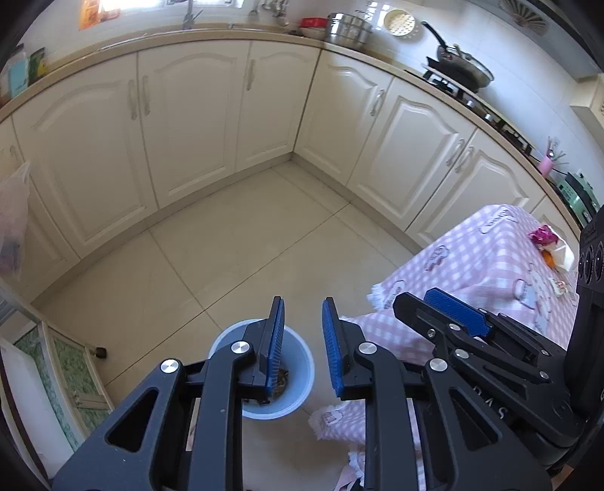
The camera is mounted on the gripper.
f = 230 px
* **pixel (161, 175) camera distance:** 756 millimeters.
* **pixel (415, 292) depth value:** 397 millimeters.
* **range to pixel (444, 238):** 387 millimeters.
